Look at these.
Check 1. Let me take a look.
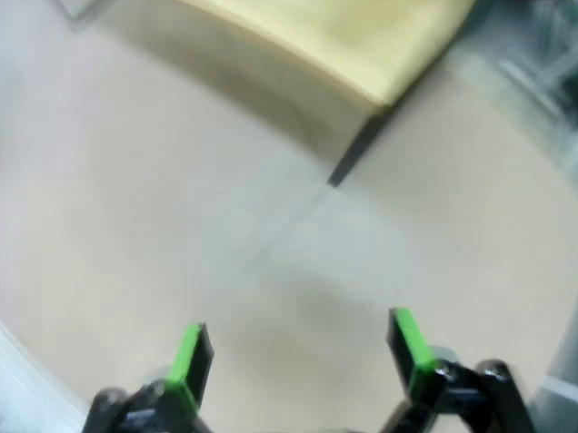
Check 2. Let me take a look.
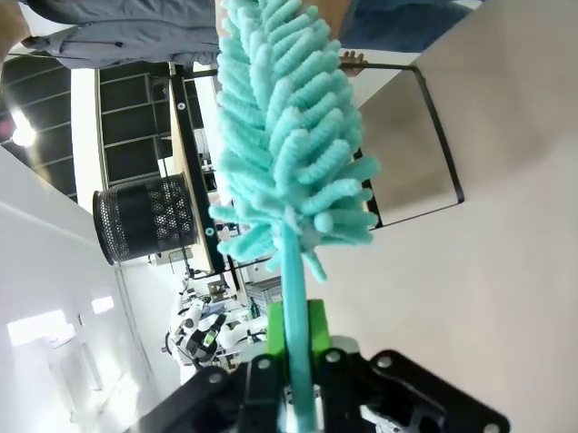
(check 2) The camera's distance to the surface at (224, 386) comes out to 9 centimetres.
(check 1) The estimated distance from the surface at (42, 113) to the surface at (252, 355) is 45 centimetres.
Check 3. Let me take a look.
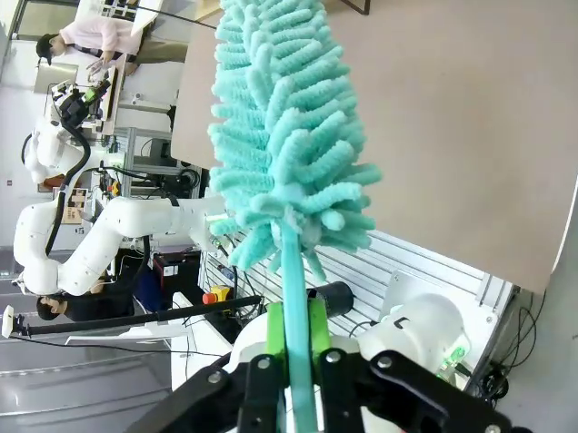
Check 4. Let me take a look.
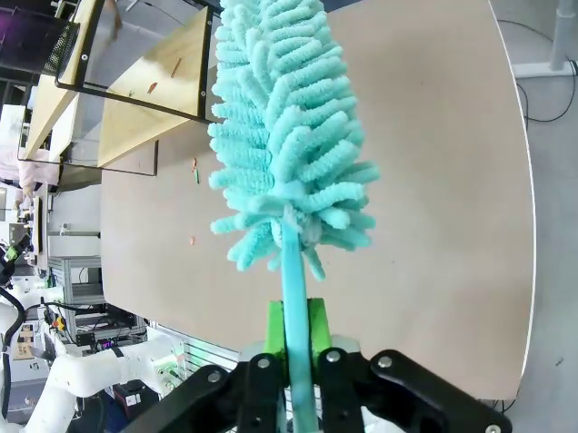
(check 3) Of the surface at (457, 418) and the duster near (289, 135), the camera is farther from the duster near (289, 135).
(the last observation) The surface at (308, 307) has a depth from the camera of 13 centimetres.
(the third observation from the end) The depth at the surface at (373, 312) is 90 centimetres.
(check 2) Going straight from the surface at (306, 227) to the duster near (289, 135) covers 4 centimetres.
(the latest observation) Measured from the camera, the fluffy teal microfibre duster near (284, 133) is 13 centimetres away.
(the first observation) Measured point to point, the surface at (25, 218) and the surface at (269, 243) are 35 centimetres apart.
